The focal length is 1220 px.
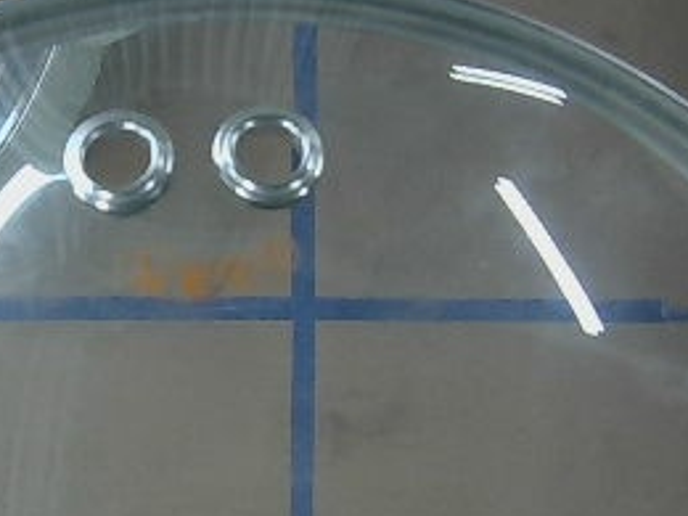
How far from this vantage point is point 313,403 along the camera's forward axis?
522 millimetres

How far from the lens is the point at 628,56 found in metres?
0.542

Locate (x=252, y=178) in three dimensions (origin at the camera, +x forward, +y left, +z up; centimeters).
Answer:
(23.8, 1.8, 1.5)

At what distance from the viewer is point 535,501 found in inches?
20.75

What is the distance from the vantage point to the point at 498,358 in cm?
52.7

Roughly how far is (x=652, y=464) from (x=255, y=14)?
36.3 cm

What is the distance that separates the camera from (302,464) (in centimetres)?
51.9

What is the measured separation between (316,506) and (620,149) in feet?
1.057

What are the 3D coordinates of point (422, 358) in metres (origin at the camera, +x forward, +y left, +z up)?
(0.529, -0.033, -0.043)

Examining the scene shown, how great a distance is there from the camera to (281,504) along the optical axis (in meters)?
0.515

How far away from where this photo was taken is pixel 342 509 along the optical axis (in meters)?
0.519

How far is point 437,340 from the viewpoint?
1.736 feet

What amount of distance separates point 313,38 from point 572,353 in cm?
33.5

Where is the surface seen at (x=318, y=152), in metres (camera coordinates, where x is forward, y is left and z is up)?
(0.236, 0.005, 0.020)

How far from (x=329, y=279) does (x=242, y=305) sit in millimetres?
38

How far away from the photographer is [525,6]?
21.11 inches
